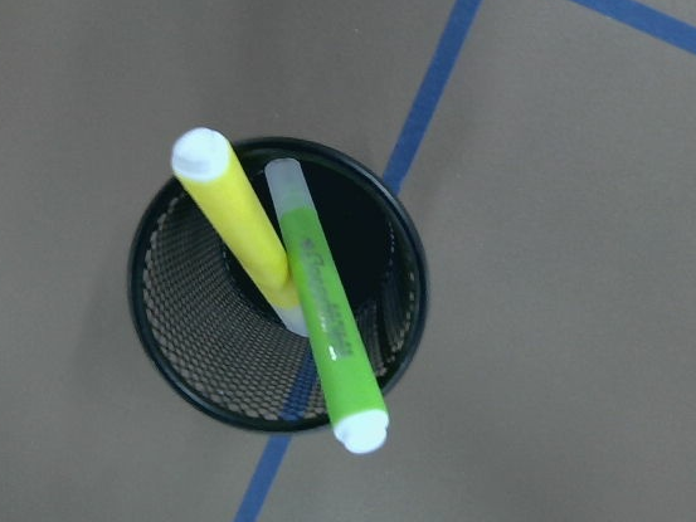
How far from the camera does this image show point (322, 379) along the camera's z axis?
0.571 feet

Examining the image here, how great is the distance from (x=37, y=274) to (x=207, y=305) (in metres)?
0.102

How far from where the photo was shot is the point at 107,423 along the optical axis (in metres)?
0.287

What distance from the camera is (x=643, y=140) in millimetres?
255

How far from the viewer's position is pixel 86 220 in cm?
26.8

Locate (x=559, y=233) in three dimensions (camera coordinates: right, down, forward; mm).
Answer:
(96, -13, 264)

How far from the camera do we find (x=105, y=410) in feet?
0.937

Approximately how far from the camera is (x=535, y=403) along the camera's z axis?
0.279 meters

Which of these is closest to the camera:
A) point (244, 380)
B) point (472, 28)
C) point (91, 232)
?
point (244, 380)

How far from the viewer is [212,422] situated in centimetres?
28.6

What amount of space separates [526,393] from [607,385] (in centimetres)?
3.8

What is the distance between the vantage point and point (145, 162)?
10.32 inches

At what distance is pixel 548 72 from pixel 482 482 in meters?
0.195

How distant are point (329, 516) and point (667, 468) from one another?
0.167 meters

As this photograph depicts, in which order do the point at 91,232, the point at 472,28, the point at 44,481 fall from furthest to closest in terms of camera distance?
the point at 44,481 > the point at 91,232 > the point at 472,28

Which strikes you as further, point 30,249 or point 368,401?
point 30,249

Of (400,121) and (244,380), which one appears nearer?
(244,380)

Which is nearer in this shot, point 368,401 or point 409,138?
point 368,401

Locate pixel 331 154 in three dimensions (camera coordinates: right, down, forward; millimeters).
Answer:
(-5, -31, 167)

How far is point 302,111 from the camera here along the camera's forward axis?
0.256 meters

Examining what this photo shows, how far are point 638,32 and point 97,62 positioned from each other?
0.774ft

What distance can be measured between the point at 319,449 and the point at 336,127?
15.5cm

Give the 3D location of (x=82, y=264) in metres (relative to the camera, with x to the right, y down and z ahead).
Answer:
(-0.125, 0.002, 0.272)
